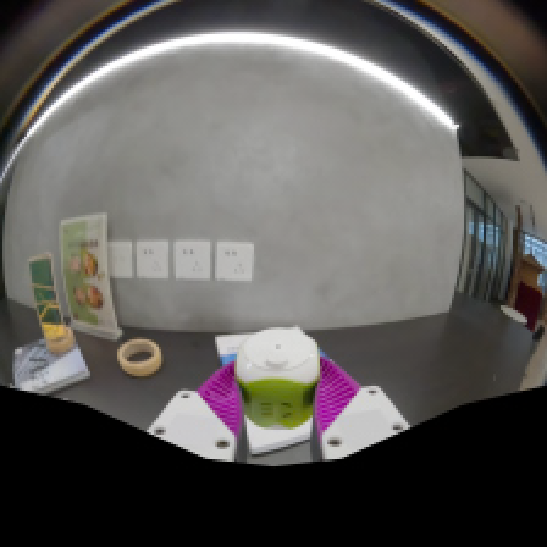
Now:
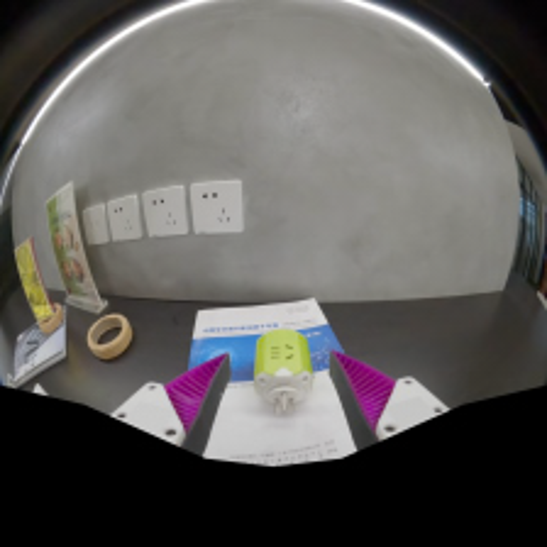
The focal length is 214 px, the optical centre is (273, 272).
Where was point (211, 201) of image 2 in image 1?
[231, 257]
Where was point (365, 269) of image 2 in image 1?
[331, 305]
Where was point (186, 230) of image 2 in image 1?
[209, 276]
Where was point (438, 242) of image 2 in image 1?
[383, 283]
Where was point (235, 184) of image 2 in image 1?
[250, 247]
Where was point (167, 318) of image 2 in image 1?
[188, 344]
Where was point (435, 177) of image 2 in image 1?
[381, 237]
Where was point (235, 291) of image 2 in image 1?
[240, 324]
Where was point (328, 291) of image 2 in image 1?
[305, 321]
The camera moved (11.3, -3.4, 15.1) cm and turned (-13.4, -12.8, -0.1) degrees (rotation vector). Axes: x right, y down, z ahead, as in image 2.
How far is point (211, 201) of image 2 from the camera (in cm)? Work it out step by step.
Match in image 1: (231, 257)
Lens distortion: too large to triangulate
Depth by eye ~ 32.9 cm
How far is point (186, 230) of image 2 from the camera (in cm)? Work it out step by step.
Match in image 1: (209, 276)
Lens distortion: too large to triangulate
Depth by eye ~ 35.2 cm
